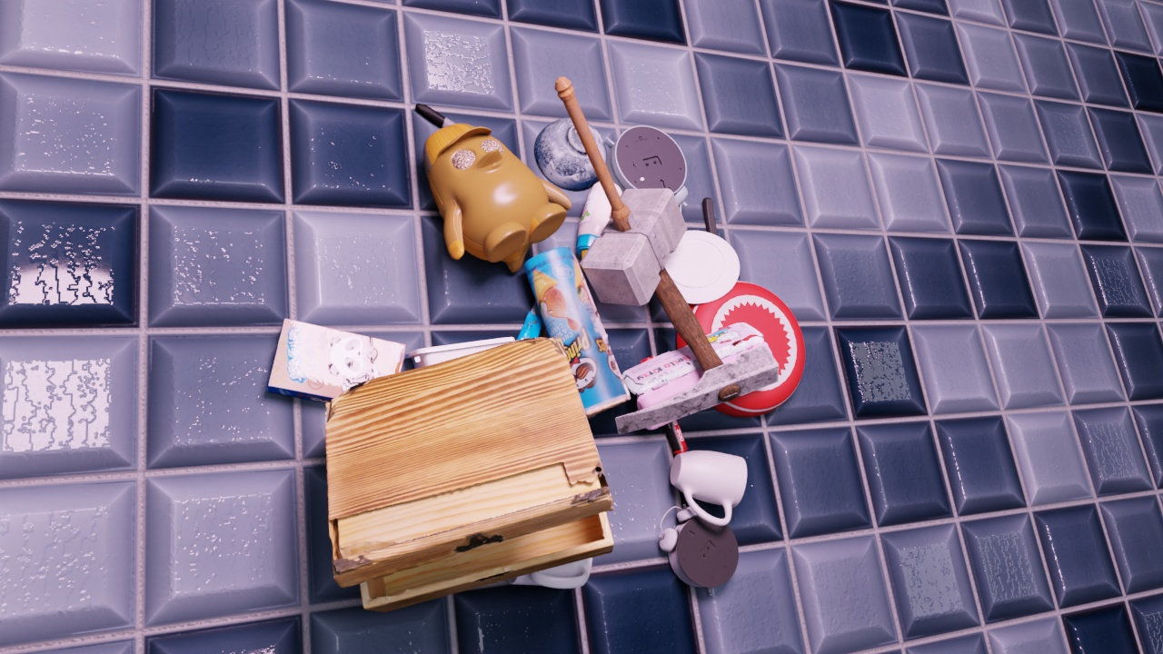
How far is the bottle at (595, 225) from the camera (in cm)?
121.9
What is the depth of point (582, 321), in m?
1.099
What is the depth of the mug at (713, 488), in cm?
114.0
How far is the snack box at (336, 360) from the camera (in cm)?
102.4
